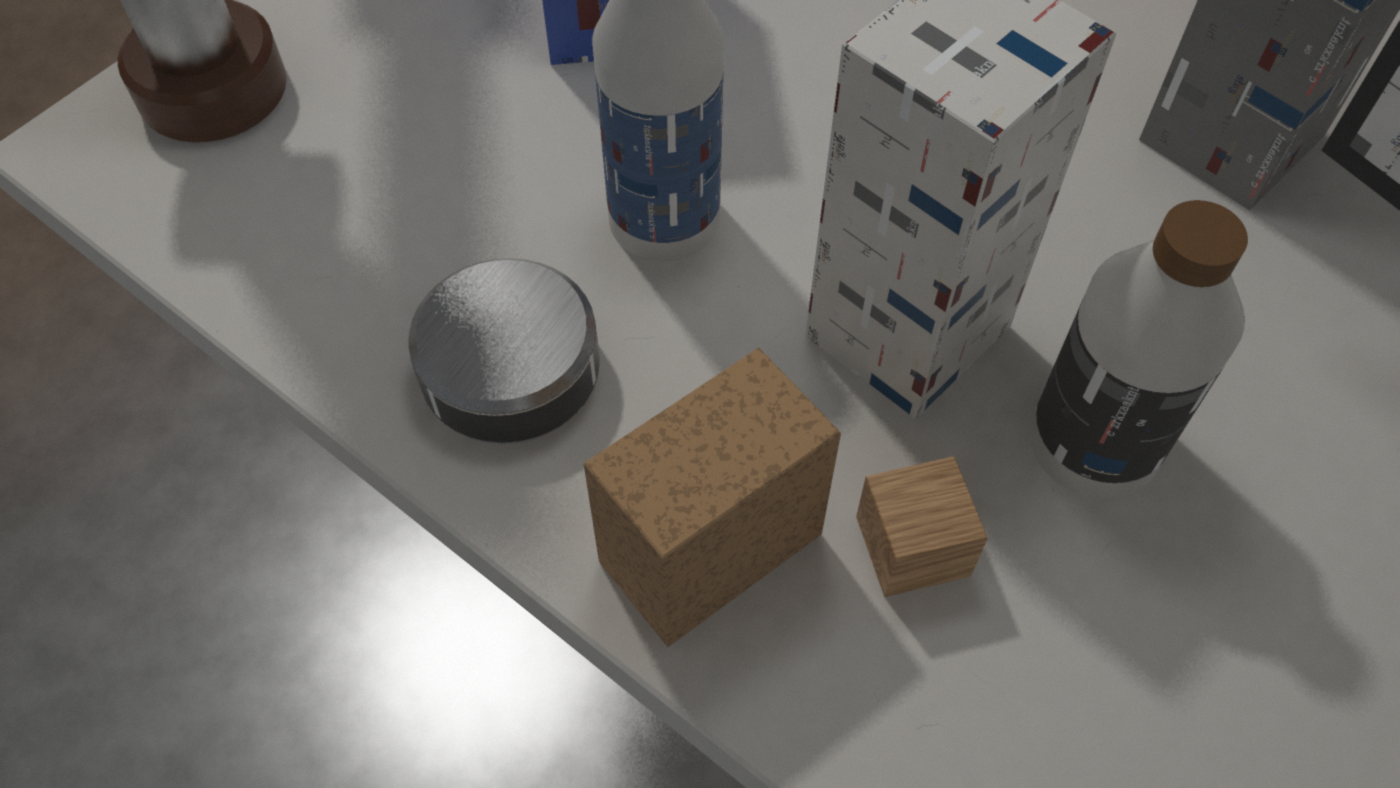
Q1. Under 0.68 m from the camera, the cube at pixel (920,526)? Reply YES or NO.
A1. YES.

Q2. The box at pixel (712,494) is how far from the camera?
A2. Somewhere near 0.479 m.

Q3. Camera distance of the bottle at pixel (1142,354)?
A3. The bottle at pixel (1142,354) sits about 0.490 m away.

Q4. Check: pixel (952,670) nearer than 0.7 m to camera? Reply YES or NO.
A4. YES.

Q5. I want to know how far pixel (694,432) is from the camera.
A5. 0.493 m.

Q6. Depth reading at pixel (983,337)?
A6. It's 0.601 m away.

